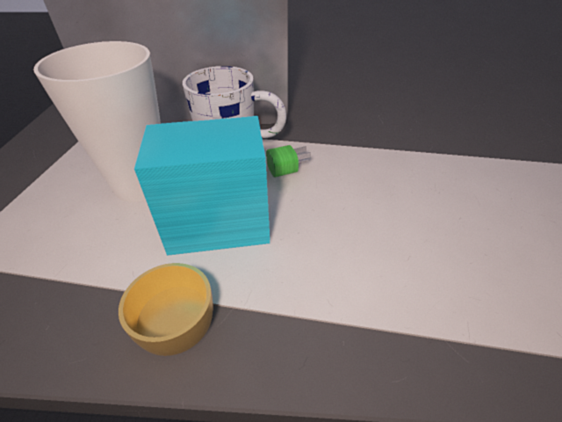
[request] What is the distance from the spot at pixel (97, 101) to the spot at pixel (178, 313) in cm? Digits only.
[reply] 17.6
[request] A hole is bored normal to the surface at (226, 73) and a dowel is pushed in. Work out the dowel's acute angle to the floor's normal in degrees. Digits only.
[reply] 88
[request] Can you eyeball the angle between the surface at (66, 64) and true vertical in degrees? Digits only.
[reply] 5
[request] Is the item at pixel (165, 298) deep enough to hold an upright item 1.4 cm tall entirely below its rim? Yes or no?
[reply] Yes
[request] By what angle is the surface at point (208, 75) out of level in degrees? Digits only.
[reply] 88
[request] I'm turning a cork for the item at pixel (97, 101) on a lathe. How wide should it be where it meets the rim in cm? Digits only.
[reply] 8.5
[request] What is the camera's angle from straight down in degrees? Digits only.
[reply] 47
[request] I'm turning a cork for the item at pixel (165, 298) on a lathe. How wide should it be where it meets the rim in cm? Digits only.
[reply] 5.7
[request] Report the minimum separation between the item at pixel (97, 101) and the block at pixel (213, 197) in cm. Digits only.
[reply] 1.9
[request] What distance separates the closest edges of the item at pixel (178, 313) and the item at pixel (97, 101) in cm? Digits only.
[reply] 11.4
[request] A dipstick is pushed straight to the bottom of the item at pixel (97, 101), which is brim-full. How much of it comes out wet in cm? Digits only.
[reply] 12.6
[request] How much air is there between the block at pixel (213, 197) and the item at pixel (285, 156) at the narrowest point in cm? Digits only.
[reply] 3.3
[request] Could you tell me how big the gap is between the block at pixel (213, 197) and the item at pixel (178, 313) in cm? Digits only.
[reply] 3.2
